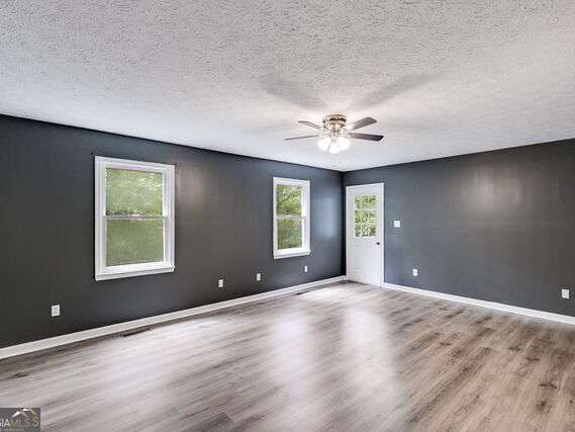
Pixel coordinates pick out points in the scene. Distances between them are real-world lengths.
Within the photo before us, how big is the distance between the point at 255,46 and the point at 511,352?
12.7ft

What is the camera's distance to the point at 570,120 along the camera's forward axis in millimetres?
3387

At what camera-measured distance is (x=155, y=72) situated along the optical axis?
230 cm

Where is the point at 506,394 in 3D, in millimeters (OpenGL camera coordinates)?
(1789, -1451, -2475)

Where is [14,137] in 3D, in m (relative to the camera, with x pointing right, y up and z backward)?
(-2.90, 0.84, -3.28)

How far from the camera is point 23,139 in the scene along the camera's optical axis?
10.9 ft

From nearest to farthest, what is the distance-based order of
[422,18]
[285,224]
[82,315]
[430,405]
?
[422,18] < [430,405] < [82,315] < [285,224]

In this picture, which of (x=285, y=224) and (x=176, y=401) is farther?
(x=285, y=224)

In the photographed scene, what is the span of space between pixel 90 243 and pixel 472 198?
5.66 m

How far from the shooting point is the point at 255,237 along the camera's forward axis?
17.6ft

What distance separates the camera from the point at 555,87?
8.30 ft

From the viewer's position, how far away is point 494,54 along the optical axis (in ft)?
6.61

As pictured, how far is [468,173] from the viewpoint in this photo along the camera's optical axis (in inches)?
201

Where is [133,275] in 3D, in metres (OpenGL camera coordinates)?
(-2.00, -0.78, -4.02)

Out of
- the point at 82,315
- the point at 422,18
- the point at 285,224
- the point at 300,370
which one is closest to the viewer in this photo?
the point at 422,18

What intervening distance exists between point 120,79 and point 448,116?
10.3 ft

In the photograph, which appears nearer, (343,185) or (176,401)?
(176,401)

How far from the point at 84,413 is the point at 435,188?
5.64 meters

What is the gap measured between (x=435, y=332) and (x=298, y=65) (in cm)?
349

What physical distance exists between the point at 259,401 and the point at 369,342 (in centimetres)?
161

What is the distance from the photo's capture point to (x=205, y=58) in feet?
6.87

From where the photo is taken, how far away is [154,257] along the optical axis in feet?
14.2

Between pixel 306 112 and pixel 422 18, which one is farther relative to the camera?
pixel 306 112
